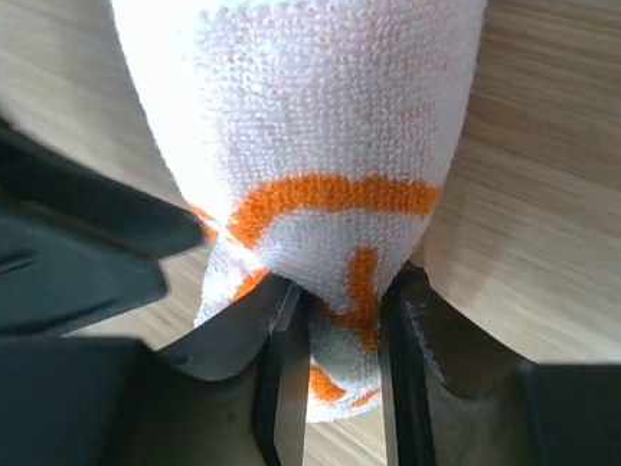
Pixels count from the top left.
[request] What's the sideways correction so the jaws line up with the towel @ [301, 62]? Reply in plain English.
[reply] 0.5 centimeters to the left.
[request] Estimate depth: the towel @ [301, 62]. Reply in plain English.
[reply] Roughly 8.3 centimeters from the viewpoint.
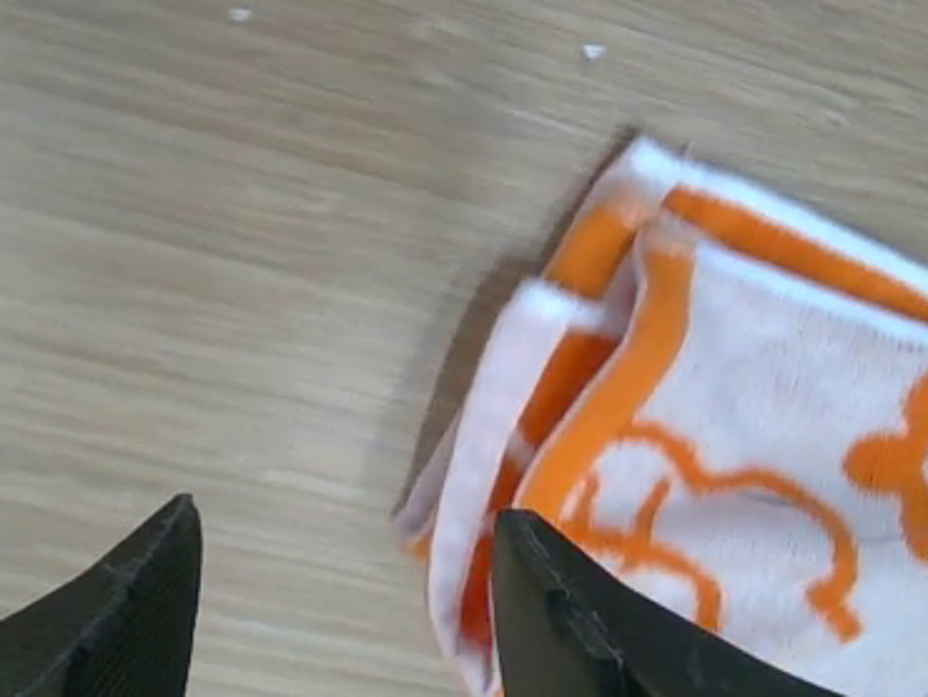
[request] What's the sideways correction so the jaws line up with the orange-patterned towel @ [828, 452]? Reply in plain English.
[reply] 12.9 centimeters to the right.
[request] Estimate depth: the orange-patterned towel. Reply in plain English.
[reply] Roughly 27.1 centimeters from the viewpoint.
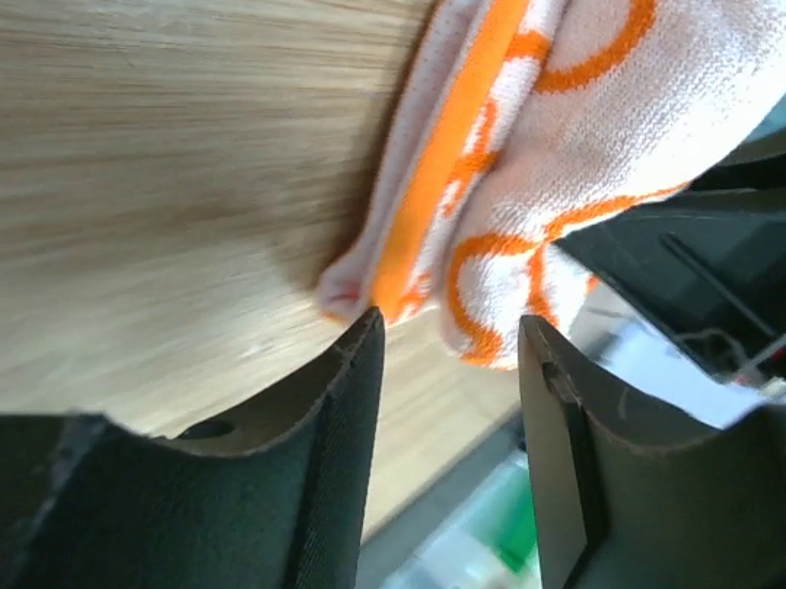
[request] What's the sideways correction so the jaws line up with the towel @ [672, 28]? Reply in plain English.
[reply] 5.2 centimeters to the right.
[request] Estimate depth: the towel @ [672, 28]. Reply in plain English.
[reply] Roughly 13.4 centimeters from the viewpoint.
